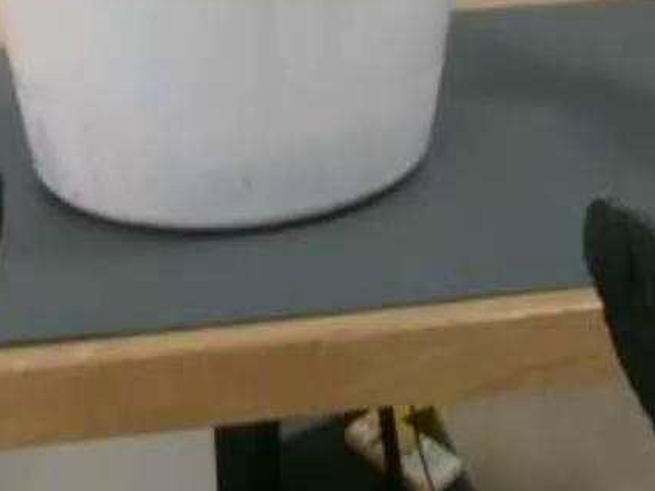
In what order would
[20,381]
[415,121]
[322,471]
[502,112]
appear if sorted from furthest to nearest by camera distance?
[322,471] > [502,112] > [415,121] > [20,381]

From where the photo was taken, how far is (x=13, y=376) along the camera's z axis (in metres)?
0.235

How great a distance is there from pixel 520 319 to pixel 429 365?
0.106 feet

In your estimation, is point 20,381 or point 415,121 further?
point 415,121

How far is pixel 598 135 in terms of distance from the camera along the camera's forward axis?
1.289ft

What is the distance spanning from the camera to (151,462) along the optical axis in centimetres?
101.1

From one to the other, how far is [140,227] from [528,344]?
15.3cm

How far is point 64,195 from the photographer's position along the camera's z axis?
0.302 meters

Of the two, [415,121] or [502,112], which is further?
[502,112]

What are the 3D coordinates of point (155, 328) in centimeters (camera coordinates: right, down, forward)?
(-5.8, 2.1, 25.1)

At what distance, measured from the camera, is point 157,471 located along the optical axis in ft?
3.328

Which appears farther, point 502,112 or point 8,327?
point 502,112

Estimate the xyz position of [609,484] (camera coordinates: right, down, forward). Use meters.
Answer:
(0.509, 0.326, 1.461)

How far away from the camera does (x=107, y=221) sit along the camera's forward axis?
31.0 cm

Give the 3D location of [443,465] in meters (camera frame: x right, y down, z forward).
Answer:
(0.193, 0.279, 1.329)

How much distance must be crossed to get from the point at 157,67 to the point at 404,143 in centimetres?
11.5

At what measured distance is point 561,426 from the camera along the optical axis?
1.593m

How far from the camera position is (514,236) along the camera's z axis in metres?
0.304

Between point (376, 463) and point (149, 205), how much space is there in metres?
1.131

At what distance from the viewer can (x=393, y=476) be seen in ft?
4.358

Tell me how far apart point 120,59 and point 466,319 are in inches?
5.41

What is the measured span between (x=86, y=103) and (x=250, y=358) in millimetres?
95

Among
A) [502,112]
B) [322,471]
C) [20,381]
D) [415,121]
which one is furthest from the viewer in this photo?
[322,471]
